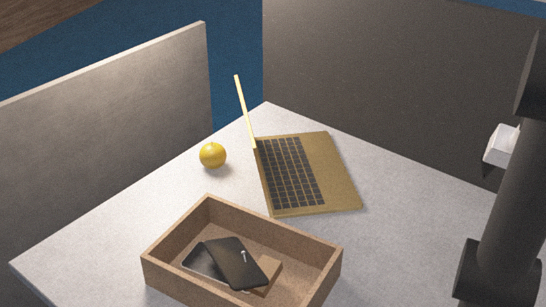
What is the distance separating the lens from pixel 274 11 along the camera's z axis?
4.277ft

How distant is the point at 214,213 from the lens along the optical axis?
1040 millimetres

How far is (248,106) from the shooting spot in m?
2.949

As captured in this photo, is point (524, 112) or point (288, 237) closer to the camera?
point (524, 112)

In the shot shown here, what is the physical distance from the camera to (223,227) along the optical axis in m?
1.047

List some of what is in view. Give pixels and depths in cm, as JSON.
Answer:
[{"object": "phone", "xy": [236, 264], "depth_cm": 91.0}, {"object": "laptop", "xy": [301, 173], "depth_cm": 118.2}]

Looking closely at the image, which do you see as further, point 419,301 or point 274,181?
point 274,181

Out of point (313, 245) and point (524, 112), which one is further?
point (313, 245)

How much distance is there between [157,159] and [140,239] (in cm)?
57.7

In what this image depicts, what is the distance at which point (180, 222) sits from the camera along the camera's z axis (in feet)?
3.144

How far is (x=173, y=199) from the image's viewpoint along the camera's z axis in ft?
3.685

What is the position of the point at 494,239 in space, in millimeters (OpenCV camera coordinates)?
(269, 105, 623)

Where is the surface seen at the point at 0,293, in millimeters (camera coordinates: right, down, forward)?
(-693, 355, 1289)

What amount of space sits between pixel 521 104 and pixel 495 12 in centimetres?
56.6

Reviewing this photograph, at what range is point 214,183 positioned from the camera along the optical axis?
1172 millimetres

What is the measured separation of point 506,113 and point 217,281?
0.671 metres

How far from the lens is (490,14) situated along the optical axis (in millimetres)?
977

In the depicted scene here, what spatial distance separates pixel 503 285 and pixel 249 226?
1.595 feet
